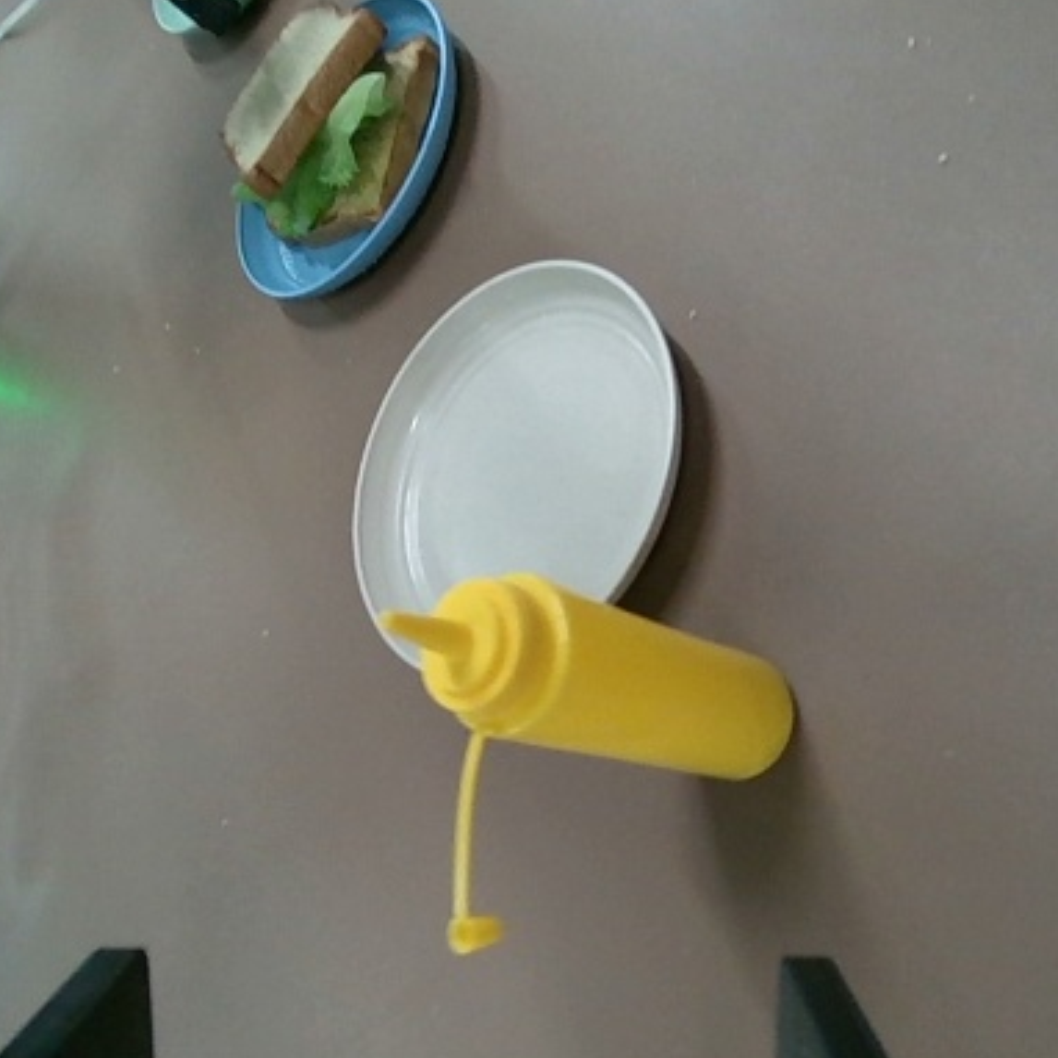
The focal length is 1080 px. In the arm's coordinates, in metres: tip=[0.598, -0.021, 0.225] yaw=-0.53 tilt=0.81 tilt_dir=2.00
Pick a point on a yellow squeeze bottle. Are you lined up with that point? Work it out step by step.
Yellow squeeze bottle: at (541, 666)
Where the gripper would land if it went straight down: (986, 947)
Error right in the image: about -0.065 m
Error up in the image: about 0.077 m
Image right, in the arm's axes = (cos(yaw), sin(yaw)) = (cos(-0.53), sin(-0.53)) = (0.863, -0.506)
Image up, in the arm's axes = (-sin(yaw), cos(yaw)) = (0.506, 0.863)
Move = error right * image right + error up * image up = -0.065 * (0.863, -0.506) + 0.077 * (0.506, 0.863) = (-0.017, 0.099) m
Goal = tip + move = (0.598, -0.021) + (-0.017, 0.099) = (0.581, 0.078) m
Distance to move = sqrt((-0.017)^2 + 0.099^2) = 0.100 m
Lined up (within 0.02 m)? 0.100 >= 0.02, so no
